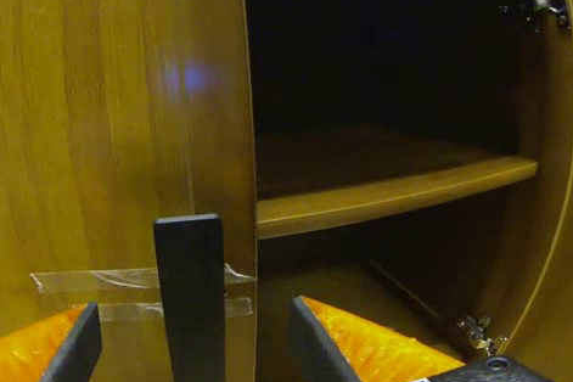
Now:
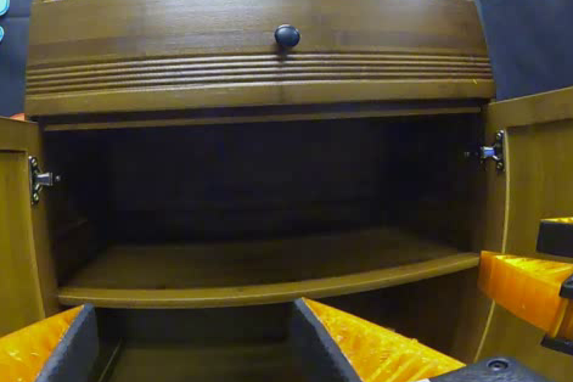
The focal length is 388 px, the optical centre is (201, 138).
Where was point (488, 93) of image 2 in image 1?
out of view
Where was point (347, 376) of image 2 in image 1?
on the gripper
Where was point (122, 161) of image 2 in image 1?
hidden
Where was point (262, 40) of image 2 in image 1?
out of view
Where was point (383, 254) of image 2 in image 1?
[390, 157]
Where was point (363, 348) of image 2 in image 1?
on the gripper
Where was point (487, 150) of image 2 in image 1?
out of view
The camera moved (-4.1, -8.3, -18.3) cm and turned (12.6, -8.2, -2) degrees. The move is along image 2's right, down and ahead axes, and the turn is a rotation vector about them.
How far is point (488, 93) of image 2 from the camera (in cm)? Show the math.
Match in image 1: out of view, so can't triangulate
Estimated depth ≈ 35.9 cm
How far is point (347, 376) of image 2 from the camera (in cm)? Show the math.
Match in image 1: it moves with the camera, so can't triangulate
Estimated depth ≈ 8.0 cm
